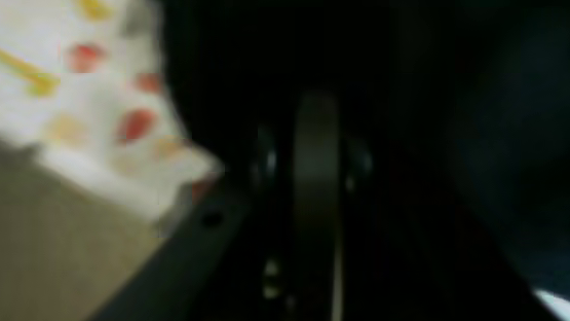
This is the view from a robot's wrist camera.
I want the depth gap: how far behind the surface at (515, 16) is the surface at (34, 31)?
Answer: approx. 0.040 m
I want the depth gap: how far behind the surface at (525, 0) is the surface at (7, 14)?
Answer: approx. 0.042 m
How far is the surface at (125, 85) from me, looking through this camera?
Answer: approx. 0.156 m
